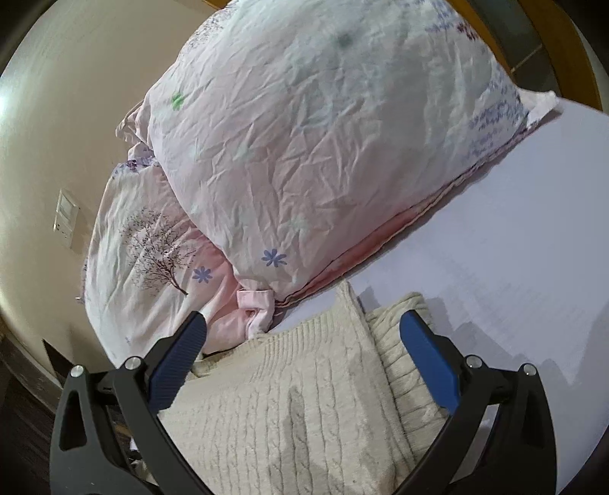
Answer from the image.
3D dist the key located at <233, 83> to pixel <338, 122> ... Key not visible
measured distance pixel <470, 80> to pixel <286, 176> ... 18.7 cm
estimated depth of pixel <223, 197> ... 20.7 cm
